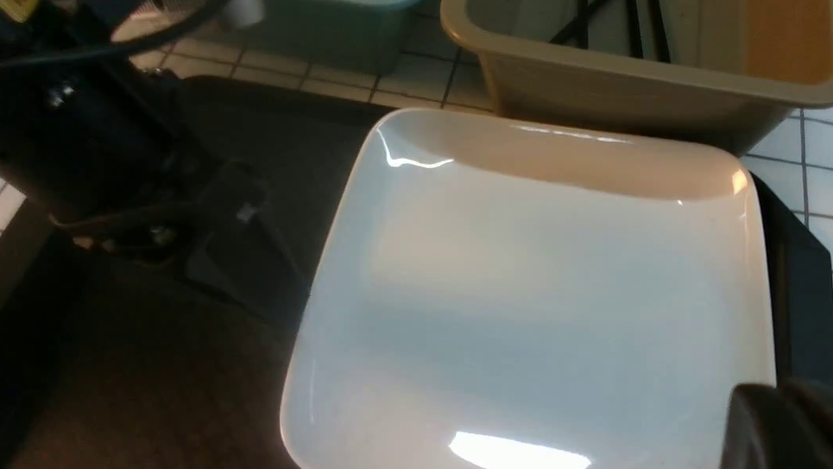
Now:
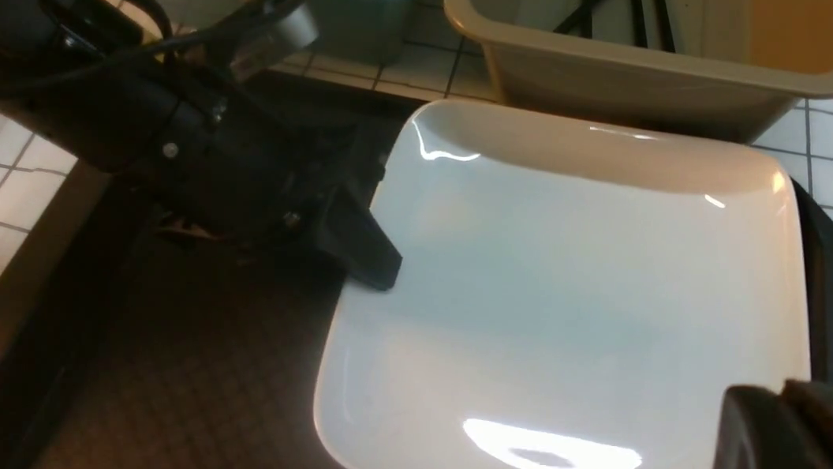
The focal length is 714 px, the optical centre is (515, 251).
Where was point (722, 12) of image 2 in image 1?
[717, 22]
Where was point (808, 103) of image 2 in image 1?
[803, 113]
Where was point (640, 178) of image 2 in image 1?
[634, 187]
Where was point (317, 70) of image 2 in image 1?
[312, 82]
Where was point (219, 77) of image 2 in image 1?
moved
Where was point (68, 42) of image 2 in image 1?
moved
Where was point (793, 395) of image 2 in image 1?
on the gripper
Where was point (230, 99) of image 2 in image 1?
moved
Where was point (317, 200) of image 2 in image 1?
moved
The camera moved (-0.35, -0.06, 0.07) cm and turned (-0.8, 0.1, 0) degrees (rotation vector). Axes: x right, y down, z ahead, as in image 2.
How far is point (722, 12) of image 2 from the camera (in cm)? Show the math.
Match in image 1: (717, 22)
Lens distortion: small
With the camera's turn undone = (717, 22) rotated by (0.8, -0.1, 0) degrees = (717, 11)
Shift in x = 717 − 722 = -5 px, too small to triangulate
Estimated depth ≈ 52.7 cm
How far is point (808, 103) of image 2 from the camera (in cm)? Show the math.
Match in image 1: (803, 113)
Lens distortion: small
With the camera's turn undone = (803, 113) rotated by (0.8, -0.1, 0) degrees = (802, 103)
Shift in x = 802 − 808 = -6 px, too small to triangulate
Estimated depth ≈ 48.7 cm
